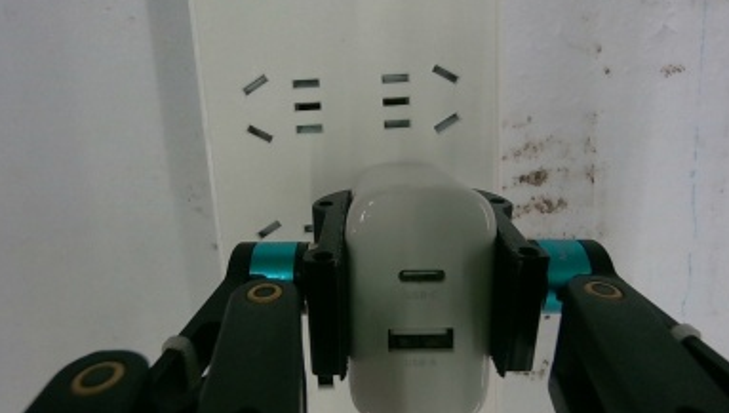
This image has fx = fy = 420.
Compared with the charger located at column 419, row 307, the surface at column 366, row 0 is farther from the lens by 3 cm.
